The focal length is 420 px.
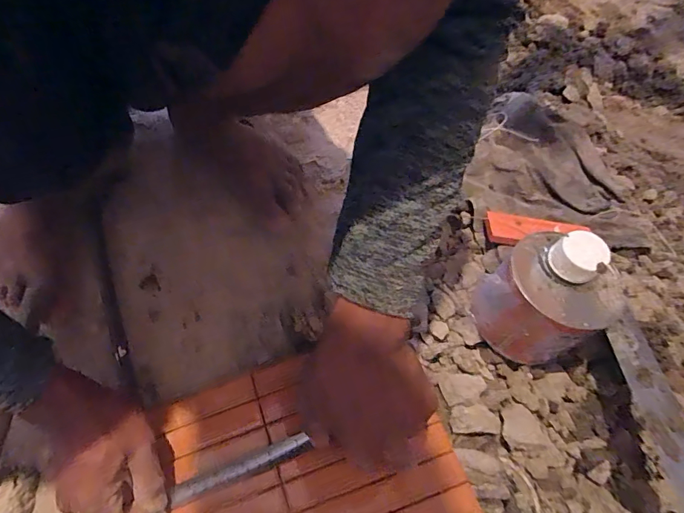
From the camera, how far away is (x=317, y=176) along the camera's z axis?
0.56m

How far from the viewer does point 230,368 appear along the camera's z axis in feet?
1.45

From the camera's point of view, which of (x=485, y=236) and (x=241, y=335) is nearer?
(x=241, y=335)

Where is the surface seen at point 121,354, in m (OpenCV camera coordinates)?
(-0.229, 0.101, 0.421)

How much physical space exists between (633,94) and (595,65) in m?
0.07

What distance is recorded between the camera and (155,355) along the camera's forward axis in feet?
1.44

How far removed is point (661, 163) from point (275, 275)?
0.54 meters

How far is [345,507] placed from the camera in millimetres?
358

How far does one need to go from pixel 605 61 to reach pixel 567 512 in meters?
0.66

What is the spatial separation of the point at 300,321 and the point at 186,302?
0.13 metres

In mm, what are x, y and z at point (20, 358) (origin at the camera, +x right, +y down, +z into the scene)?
(-241, 76, 299)

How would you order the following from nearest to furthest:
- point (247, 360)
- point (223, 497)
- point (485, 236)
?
point (223, 497), point (247, 360), point (485, 236)

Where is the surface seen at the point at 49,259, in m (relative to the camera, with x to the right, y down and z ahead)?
(-0.324, 0.004, 0.444)

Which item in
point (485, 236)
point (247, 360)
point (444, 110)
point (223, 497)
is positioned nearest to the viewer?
point (444, 110)

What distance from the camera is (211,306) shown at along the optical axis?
1.540 feet

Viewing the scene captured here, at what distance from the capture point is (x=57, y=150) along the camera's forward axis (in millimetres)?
485

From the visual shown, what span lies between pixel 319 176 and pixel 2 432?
0.43m

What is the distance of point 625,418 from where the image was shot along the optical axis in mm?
443

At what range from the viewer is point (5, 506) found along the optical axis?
0.35 m

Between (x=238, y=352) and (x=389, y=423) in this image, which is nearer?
(x=389, y=423)

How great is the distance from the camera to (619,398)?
44.9cm

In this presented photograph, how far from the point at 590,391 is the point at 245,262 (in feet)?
1.26

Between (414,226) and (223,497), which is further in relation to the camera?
(223,497)
